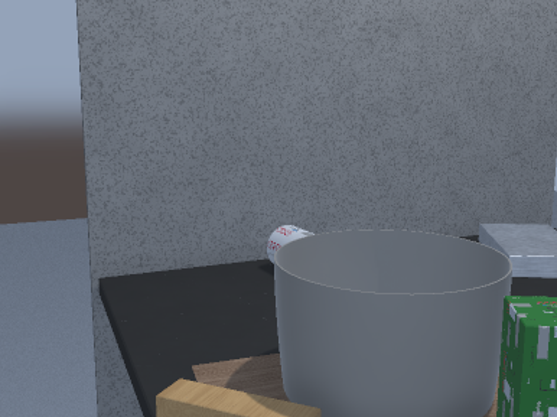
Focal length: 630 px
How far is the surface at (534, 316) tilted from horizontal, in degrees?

About 0 deg

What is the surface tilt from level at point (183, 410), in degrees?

About 89 deg

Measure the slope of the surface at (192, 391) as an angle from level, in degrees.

About 0 deg

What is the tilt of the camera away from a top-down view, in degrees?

About 79 deg

